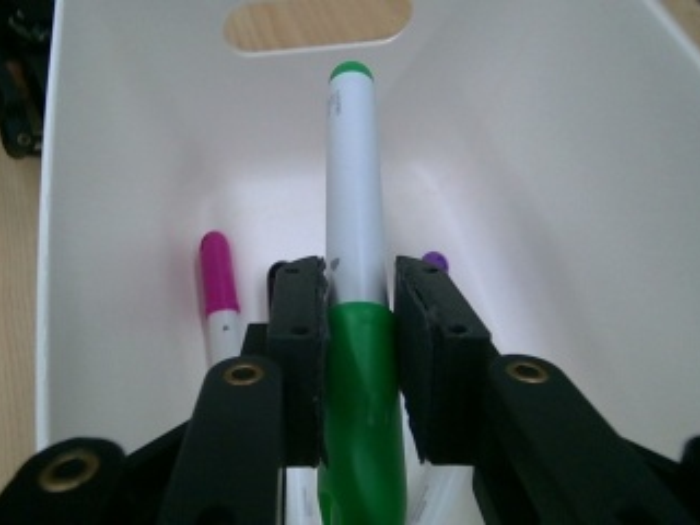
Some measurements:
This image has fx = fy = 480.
> What's the depth of the point at (130, 204) in this frame? [inches]
about 6.6 inches
> Check whether the point at (607, 193) lies at a greater depth than the point at (445, 344). Answer yes or no.
yes
> Distance of the point at (442, 149) from the lens? [inches]
about 10.9 inches
> depth from camera for the point at (397, 237)
[inches]
about 10.7 inches
> How far into the scene is the point at (482, 31), counting from the camera? [inches]
about 8.5 inches
> Find the depth of the point at (445, 427). [inches]
about 3.0 inches
